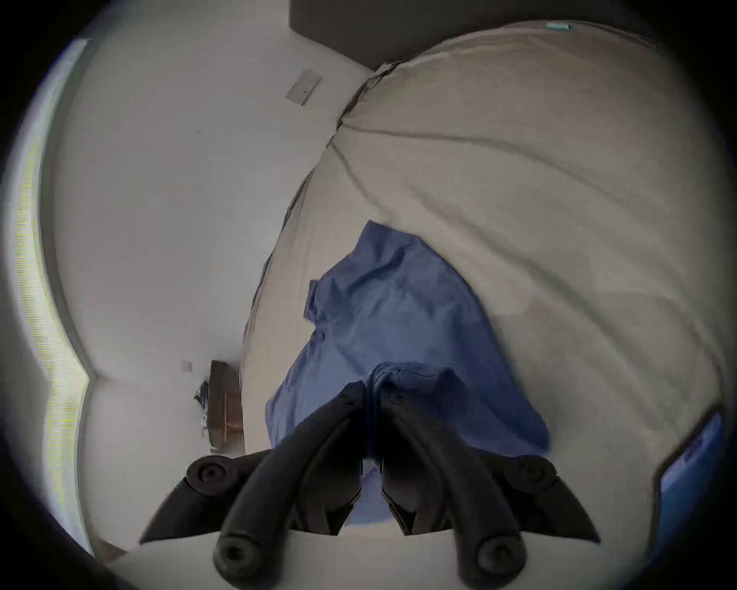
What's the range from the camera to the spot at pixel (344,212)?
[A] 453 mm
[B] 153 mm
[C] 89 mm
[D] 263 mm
[A]
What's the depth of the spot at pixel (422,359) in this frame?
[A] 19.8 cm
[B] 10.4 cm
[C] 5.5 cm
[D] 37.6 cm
[A]
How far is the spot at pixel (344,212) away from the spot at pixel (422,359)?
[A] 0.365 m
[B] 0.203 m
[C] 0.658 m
[A]
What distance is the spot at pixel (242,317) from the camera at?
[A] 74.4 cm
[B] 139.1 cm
[B]
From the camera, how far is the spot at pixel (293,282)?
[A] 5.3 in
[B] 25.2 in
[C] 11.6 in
[B]
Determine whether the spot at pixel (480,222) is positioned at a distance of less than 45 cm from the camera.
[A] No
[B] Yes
[B]
